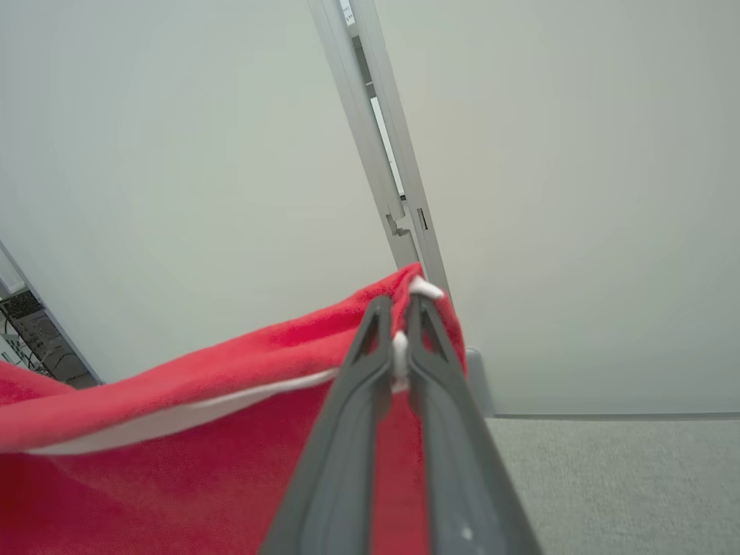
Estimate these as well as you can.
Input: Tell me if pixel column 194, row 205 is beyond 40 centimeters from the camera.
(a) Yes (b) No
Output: (a)
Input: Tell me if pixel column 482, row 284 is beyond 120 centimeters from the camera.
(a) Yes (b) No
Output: (b)
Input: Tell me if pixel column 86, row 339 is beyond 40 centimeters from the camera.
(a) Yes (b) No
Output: (a)
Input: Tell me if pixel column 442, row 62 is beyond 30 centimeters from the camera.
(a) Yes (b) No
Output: (a)
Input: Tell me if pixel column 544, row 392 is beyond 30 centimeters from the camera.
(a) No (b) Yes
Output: (b)
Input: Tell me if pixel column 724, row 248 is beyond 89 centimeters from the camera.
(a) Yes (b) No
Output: (b)
